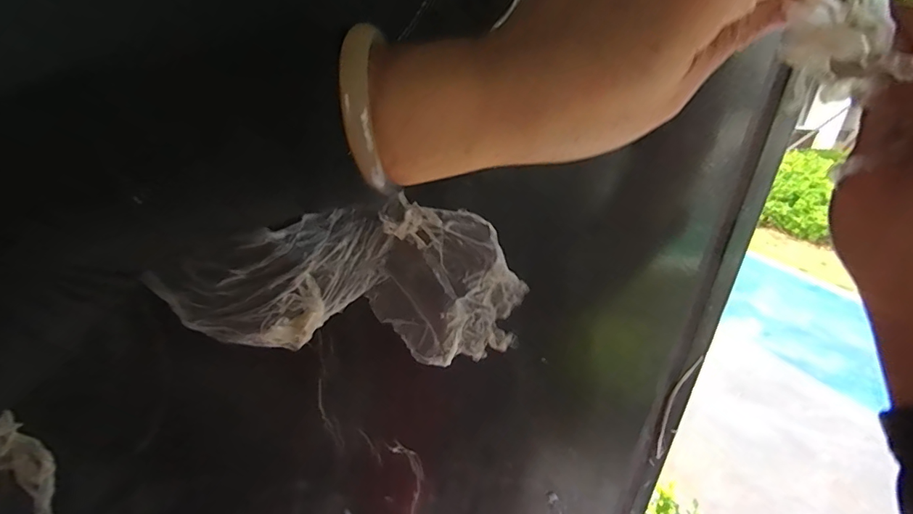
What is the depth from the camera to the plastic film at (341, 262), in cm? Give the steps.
Edge pixels: (161, 264), (521, 303)
Physical size parallel to the image plane ~ 22.3 cm
Size in pixels = sqrt((521 - 161)**2 + (303 - 264)**2) = 362 px
Focal length ~ 450 px
Distance from the camera = focal length * physical size / size in pixels = 450 * 22.3 / 362 = 27.7 cm
